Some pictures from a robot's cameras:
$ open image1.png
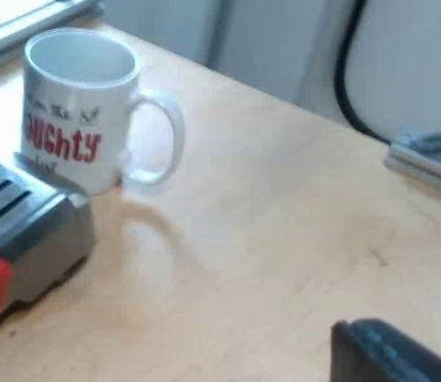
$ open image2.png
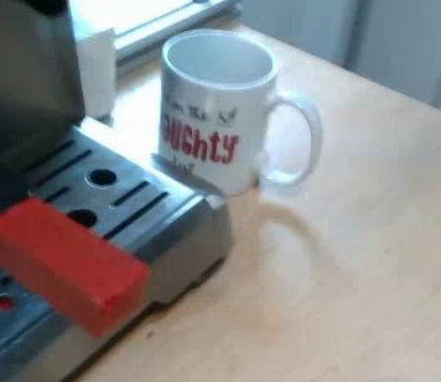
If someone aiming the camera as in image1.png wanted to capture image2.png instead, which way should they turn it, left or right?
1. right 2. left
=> 2
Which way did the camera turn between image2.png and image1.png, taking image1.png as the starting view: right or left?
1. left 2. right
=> 1
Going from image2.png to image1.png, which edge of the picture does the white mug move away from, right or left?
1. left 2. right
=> 2
